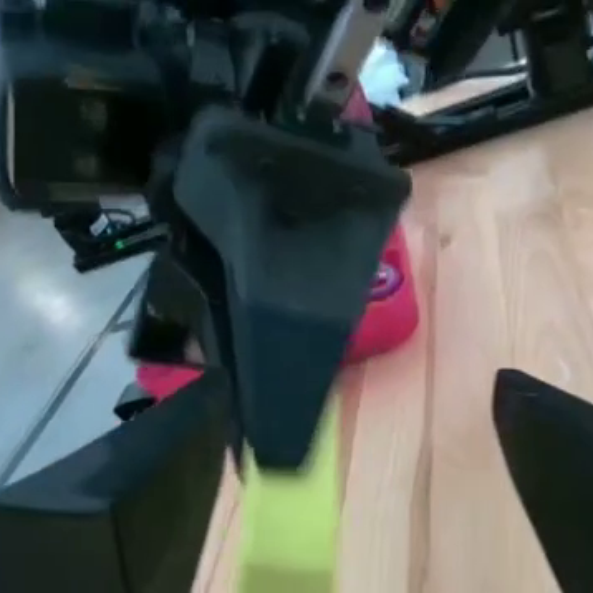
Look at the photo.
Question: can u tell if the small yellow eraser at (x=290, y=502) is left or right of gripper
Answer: Left.

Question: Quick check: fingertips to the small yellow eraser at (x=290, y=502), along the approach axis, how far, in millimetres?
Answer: About 15mm.

